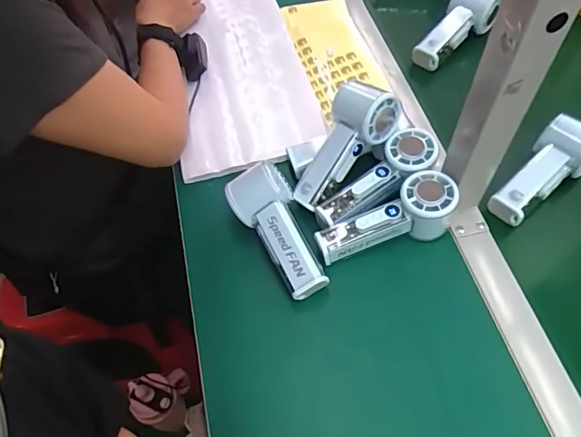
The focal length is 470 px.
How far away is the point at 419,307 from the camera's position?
48.1 centimetres

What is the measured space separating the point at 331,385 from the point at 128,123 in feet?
1.075

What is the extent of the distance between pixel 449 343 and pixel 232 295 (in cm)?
22.7

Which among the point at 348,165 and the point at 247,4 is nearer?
the point at 348,165

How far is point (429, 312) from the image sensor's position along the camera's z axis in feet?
1.564

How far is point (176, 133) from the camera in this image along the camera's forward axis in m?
0.511

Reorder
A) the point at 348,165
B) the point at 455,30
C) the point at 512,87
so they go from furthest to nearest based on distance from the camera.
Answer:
the point at 455,30 → the point at 348,165 → the point at 512,87

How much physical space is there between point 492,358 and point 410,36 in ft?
2.157

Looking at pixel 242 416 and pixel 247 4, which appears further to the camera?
pixel 247 4

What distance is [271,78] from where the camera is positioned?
0.691 m

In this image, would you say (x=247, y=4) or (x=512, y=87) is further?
(x=247, y=4)

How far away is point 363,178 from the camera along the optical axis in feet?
1.738

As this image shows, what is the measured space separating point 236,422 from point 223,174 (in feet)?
0.947

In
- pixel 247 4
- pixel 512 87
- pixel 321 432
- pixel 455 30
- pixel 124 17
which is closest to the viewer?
pixel 512 87

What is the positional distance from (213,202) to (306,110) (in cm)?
19.0

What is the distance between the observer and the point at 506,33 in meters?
0.369

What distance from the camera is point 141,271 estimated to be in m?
0.716

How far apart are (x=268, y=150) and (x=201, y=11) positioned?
0.302 meters

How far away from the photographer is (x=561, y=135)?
0.553m

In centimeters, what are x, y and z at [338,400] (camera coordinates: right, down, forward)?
(4.7, 17.9, 46.2)

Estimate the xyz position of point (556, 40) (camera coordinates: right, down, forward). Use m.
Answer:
(0.198, -0.132, 0.361)

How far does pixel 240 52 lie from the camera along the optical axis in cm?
71.5

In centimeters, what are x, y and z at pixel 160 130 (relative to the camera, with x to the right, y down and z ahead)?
(-13.4, -9.1, 48.8)
